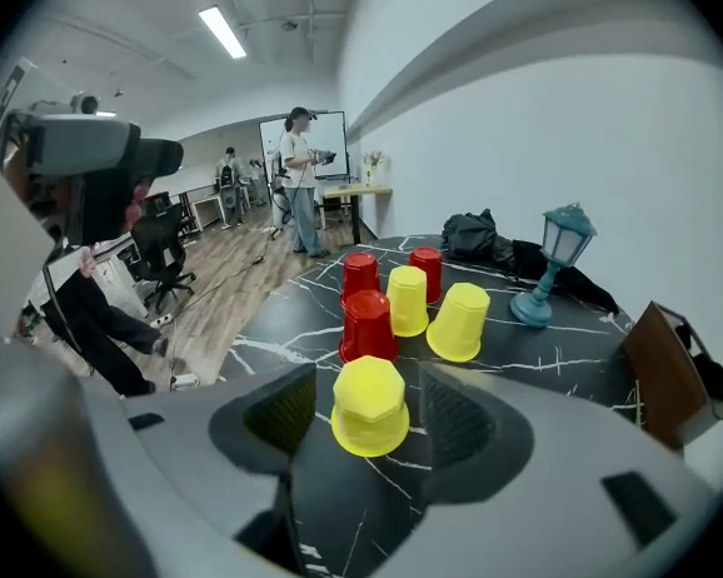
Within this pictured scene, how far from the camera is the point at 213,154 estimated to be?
2.958 m

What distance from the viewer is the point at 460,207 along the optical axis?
0.793 metres

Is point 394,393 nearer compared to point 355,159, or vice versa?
point 394,393

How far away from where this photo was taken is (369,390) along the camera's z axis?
11.8cm

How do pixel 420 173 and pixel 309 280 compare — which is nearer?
pixel 309 280

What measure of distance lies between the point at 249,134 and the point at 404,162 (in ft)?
13.082

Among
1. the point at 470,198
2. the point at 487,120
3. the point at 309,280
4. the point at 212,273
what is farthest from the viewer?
the point at 212,273

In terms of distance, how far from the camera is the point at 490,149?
0.521 meters

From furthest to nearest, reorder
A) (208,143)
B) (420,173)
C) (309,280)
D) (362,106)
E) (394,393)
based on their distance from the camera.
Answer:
(208,143) > (362,106) > (420,173) > (309,280) > (394,393)

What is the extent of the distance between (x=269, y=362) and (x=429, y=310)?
24.2 cm

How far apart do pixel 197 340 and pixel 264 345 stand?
135.5 cm

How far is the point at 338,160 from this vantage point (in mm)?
2242

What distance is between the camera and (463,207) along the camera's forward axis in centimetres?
77.7

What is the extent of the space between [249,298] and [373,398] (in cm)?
167.1

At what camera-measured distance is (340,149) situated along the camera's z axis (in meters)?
2.154

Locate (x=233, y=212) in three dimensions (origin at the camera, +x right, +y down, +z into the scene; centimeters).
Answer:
(-290.1, -168.6, 357.7)

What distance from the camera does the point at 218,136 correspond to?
2770 mm

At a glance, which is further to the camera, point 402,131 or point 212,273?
point 212,273

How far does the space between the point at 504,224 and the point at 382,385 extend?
29.98 inches

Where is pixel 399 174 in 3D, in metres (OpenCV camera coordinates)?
(0.301, -0.900, 1.317)

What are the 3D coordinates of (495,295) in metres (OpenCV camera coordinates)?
(0.248, 0.016, 0.306)

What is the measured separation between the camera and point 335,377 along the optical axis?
208mm

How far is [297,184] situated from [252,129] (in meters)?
3.198
